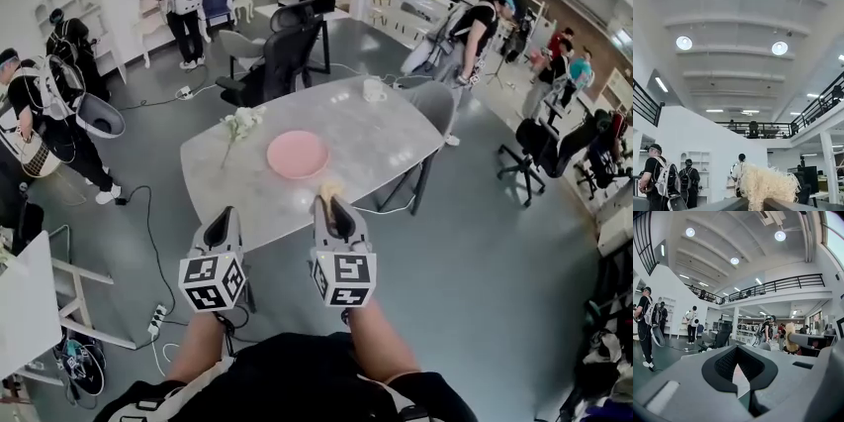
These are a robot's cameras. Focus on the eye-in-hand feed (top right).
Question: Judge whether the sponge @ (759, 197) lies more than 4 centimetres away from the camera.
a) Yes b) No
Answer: a

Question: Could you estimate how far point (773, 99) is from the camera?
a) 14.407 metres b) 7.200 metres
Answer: b

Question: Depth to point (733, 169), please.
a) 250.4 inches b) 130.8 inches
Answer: b

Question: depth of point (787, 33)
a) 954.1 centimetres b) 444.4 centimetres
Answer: b

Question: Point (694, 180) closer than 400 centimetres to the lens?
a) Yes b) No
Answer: a

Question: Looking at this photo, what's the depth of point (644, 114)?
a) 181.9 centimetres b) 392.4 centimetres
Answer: b

